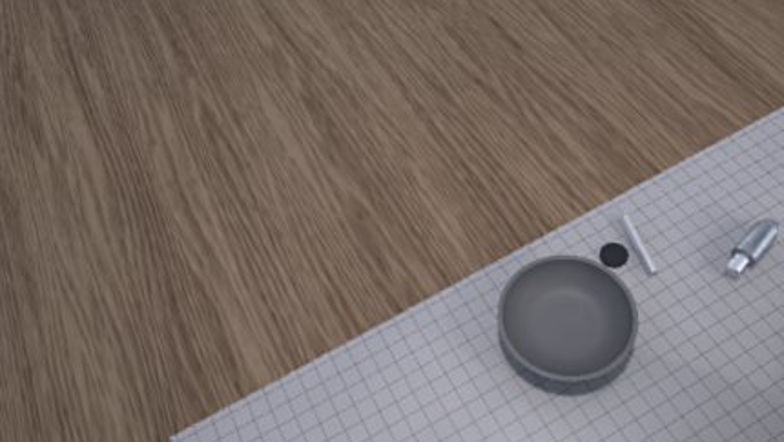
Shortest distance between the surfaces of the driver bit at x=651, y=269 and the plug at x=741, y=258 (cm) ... 4.1 centimetres
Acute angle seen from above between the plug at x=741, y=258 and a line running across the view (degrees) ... 43 degrees
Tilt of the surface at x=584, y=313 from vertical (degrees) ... 89 degrees
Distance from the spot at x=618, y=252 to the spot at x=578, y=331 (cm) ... 6.6 centimetres
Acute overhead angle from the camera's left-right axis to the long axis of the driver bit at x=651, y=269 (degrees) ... 77 degrees
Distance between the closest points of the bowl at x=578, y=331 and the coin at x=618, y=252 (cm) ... 1.9 centimetres
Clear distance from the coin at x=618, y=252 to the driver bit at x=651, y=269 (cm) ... 0.5 centimetres
